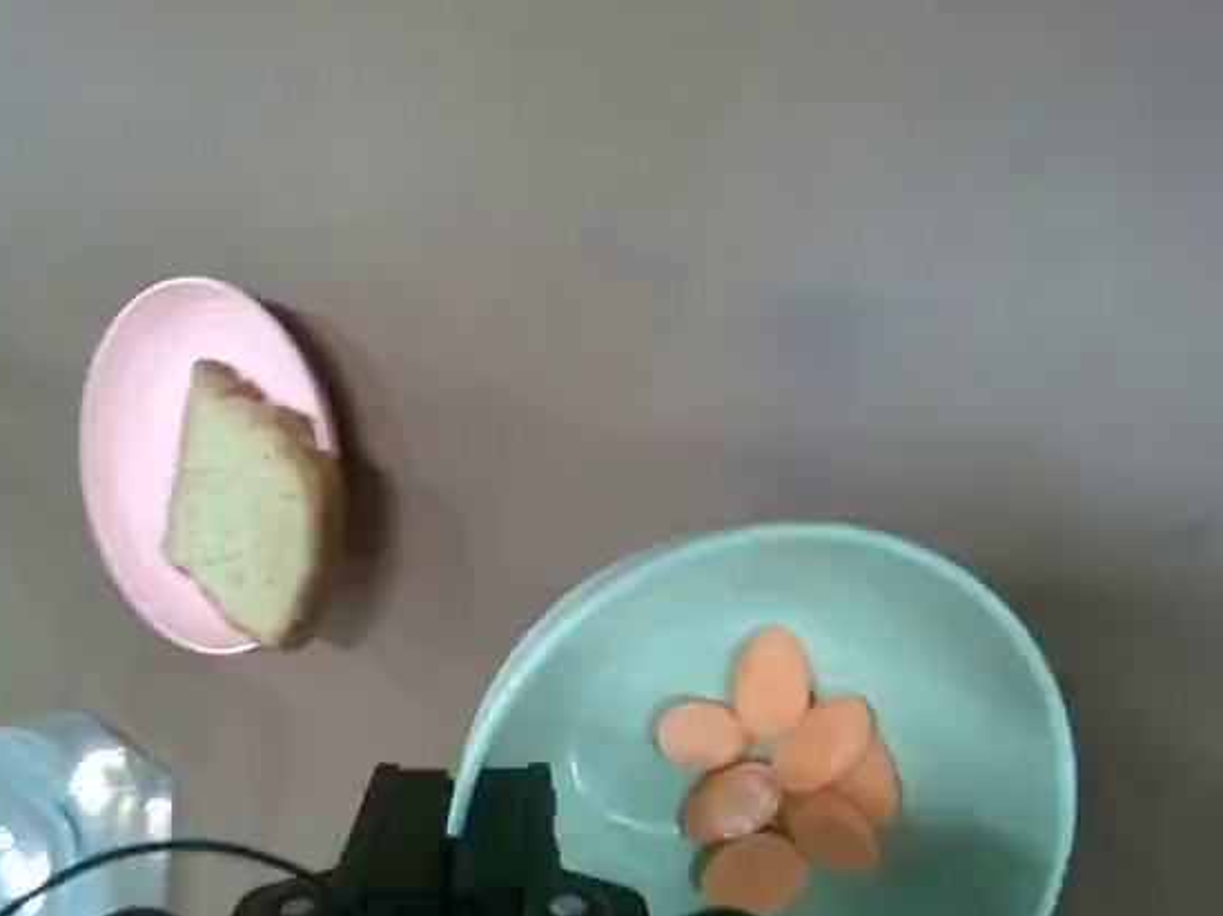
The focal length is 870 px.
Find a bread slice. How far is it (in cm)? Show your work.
Location: (250, 509)
Edge pixels: (234, 626), (269, 403)
Size in the image = √((269 - 234)² + (626 - 403)²) = 226 px
True size ≈ 11.1 cm
Depth = focal length · true size / size in the image = 870 · 11.1 / 226 = 42.7 cm
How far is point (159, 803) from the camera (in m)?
0.549
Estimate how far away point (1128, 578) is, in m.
0.267
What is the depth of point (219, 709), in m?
0.515
